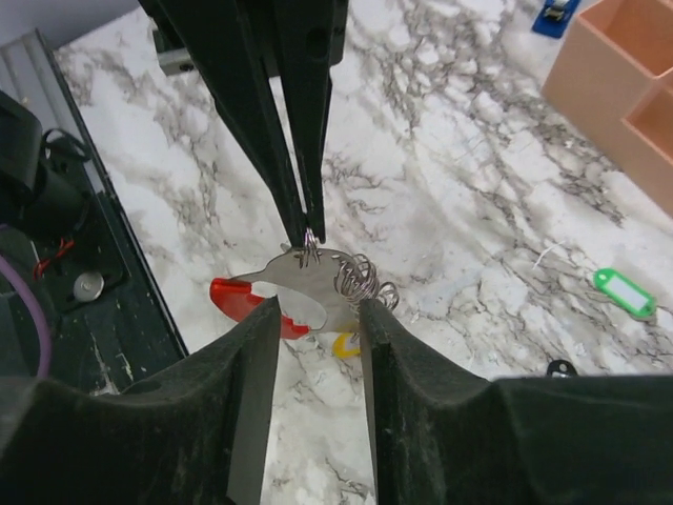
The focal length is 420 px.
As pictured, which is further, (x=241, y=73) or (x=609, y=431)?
(x=241, y=73)

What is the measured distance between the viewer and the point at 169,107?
0.459 meters

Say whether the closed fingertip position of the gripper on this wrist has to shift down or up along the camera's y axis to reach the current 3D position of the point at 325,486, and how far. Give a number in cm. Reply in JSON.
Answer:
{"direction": "down", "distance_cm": 15.7}

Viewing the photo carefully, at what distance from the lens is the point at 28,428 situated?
0.033 meters

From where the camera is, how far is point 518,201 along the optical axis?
37.4 cm

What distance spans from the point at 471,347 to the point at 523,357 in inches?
1.58

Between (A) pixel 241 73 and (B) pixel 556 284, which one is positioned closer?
(A) pixel 241 73

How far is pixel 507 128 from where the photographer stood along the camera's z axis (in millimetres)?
402

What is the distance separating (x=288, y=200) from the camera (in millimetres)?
156

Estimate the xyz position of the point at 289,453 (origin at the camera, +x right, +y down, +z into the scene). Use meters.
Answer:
(-0.038, 0.155, 0.321)

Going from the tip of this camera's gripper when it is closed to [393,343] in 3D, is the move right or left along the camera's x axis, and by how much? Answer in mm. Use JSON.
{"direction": "right", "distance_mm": 20}

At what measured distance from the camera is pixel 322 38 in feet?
0.410

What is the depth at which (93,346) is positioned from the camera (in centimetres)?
36.7

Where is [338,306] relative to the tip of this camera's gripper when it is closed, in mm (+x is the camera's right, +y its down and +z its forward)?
(7, 9, 70)

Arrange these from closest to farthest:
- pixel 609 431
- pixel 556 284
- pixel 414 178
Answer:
pixel 609 431 < pixel 556 284 < pixel 414 178

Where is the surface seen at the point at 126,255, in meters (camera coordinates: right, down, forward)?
(-0.205, 0.001, 0.399)

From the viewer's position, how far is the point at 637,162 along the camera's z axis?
1.159 feet

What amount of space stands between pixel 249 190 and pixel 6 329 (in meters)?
0.261

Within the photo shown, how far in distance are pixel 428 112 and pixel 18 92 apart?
48.6cm

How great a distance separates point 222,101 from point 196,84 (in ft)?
1.266

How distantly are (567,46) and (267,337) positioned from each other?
0.378 metres

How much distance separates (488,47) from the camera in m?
0.439

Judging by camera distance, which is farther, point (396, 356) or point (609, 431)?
point (396, 356)

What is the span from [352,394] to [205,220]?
0.214 metres

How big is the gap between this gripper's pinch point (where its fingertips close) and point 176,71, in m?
0.118

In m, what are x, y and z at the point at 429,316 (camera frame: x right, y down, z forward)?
(0.076, 0.052, 0.347)

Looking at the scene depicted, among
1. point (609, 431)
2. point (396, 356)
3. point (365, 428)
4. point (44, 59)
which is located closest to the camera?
point (609, 431)
